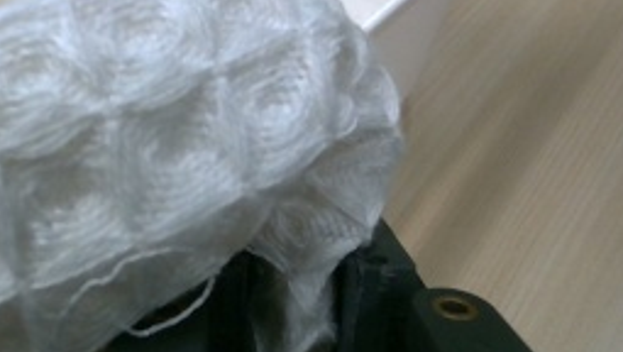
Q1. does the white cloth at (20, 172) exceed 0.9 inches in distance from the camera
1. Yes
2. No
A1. 1. Yes

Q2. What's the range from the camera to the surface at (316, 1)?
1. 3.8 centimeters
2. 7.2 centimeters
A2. 2. 7.2 centimeters

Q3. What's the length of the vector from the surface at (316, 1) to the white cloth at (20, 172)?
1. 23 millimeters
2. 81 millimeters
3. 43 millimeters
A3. 3. 43 millimeters

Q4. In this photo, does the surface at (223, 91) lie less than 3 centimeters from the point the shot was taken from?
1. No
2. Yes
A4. 1. No

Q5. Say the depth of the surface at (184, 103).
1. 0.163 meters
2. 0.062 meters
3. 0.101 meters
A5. 2. 0.062 meters

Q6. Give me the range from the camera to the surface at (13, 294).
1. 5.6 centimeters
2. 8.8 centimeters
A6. 1. 5.6 centimeters

